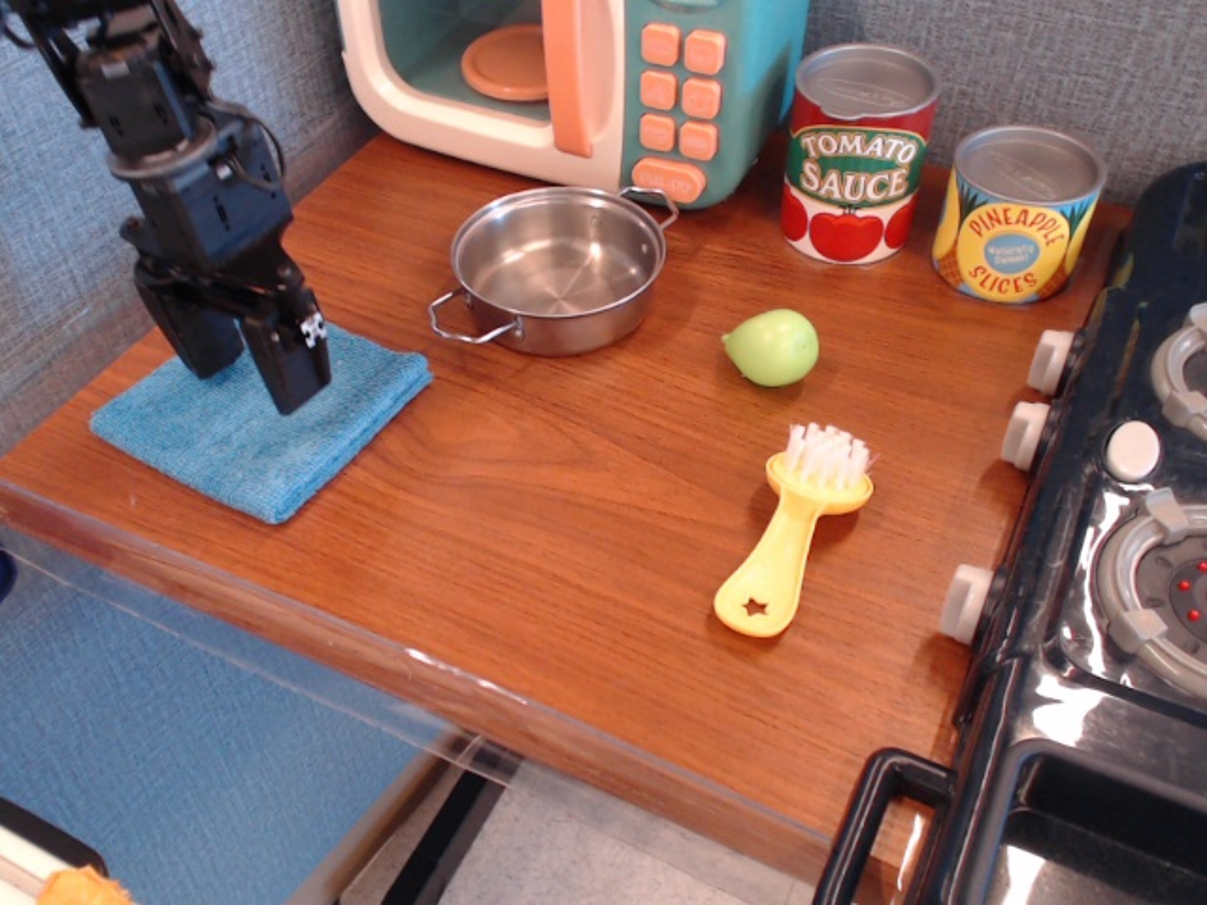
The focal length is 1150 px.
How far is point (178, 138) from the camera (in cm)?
40.9
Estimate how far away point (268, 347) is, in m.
0.441
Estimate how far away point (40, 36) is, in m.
0.378
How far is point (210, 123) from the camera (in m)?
0.432
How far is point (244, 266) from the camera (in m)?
0.436
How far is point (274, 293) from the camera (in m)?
0.440
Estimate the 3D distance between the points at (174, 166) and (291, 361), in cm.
8.9
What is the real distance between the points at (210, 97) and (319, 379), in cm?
11.9
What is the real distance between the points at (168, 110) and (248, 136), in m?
0.037
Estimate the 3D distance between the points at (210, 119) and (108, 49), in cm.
4.3
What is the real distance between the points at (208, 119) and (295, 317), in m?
0.081
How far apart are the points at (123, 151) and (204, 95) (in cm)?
3.5
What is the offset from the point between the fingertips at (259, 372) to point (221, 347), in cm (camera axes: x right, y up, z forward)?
-2.1, 1.2, 1.3
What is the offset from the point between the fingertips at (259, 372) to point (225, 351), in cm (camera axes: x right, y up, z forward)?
-2.0, 1.0, 1.5
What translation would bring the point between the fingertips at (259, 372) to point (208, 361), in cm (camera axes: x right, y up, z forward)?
-2.5, 0.6, 0.9
